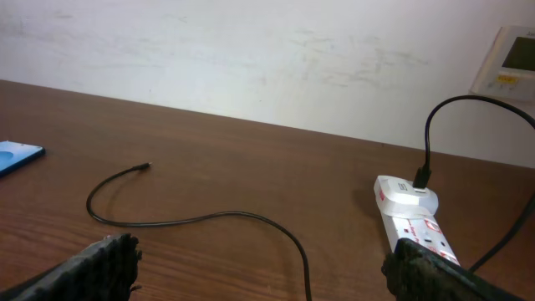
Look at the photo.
The left/right displacement of the white adapter near (407, 205) relative to the tool tip is 17.7 cm to the right.
To be level with the white adapter near (407, 205), the gripper must still advance 20.8 cm.
